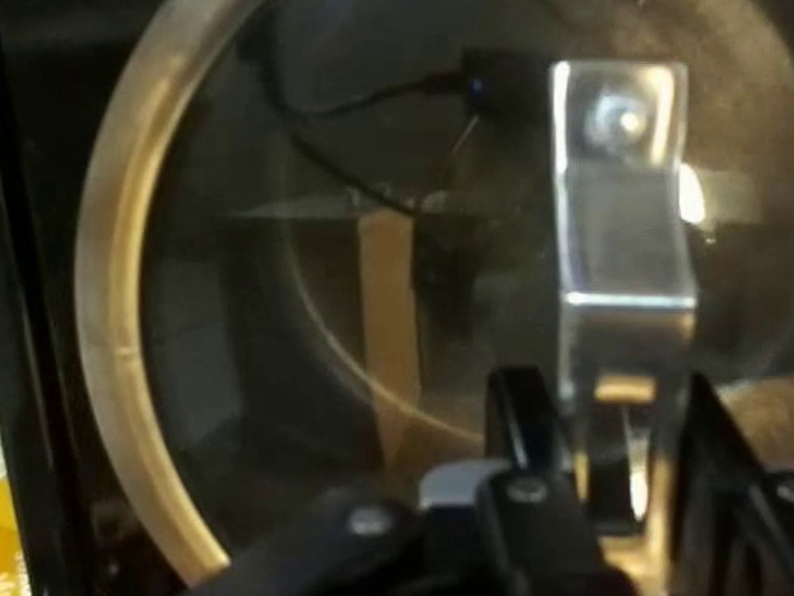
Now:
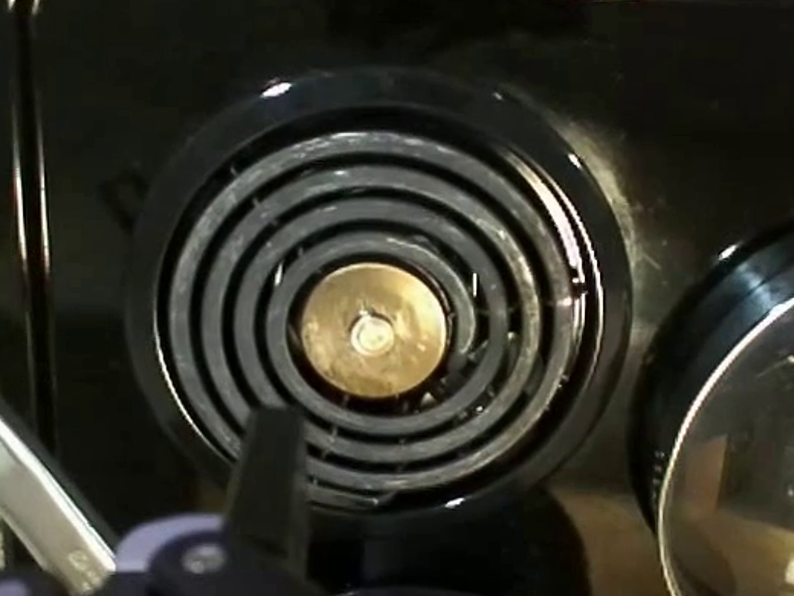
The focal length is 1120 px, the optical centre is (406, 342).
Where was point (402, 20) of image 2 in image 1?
out of view
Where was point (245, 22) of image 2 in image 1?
out of view
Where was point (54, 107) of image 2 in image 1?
out of view
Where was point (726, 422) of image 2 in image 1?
out of view
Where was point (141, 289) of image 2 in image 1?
out of view
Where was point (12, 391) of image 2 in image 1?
out of view
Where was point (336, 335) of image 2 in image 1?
out of view
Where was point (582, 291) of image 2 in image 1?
out of view
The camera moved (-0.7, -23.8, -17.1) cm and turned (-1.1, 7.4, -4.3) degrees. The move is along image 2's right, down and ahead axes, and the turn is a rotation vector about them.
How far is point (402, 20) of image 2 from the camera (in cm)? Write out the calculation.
In image 1: out of view, so can't triangulate
Depth by eye: about 37.8 cm
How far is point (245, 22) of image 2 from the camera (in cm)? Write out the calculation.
In image 1: out of view, so can't triangulate
Depth by eye: about 37.6 cm
